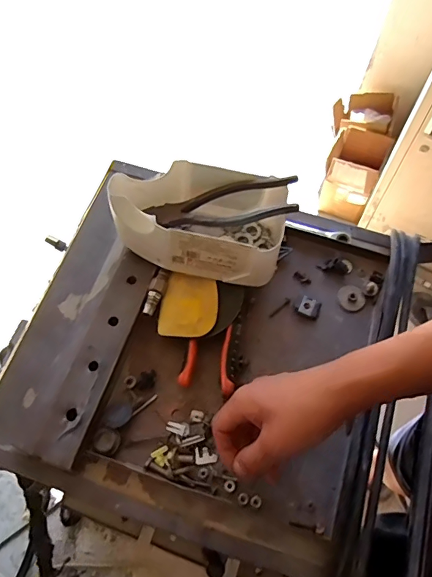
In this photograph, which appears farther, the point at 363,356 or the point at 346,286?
the point at 346,286

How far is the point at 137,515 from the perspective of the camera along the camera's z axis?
0.422 metres

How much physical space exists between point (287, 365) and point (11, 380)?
0.299 m

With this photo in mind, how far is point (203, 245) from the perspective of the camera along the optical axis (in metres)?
0.429

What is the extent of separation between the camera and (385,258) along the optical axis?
51.8 cm

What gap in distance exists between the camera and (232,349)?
0.455 meters

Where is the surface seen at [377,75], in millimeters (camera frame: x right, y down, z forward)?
(558, -735, 1534)

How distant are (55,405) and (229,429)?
0.572ft

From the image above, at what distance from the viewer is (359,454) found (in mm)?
416

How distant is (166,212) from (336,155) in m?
1.236

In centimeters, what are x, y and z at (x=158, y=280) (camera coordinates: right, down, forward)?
(-6.3, -0.8, 48.3)

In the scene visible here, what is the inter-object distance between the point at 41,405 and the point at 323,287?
33.0cm

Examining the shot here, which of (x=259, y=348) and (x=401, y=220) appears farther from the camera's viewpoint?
(x=401, y=220)

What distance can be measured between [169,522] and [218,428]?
11.1 cm

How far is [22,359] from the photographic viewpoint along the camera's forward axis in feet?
1.631

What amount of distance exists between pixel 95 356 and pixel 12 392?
104mm

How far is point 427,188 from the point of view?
1.252m

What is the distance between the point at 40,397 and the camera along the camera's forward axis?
17.85 inches

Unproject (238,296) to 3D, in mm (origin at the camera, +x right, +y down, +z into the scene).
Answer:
(25, 8, 477)

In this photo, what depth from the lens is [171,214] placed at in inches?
18.69

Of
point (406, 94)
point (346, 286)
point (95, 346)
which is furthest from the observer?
point (406, 94)

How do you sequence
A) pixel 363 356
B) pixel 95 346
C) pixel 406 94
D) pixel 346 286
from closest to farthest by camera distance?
pixel 363 356 < pixel 95 346 < pixel 346 286 < pixel 406 94

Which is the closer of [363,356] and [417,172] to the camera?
[363,356]
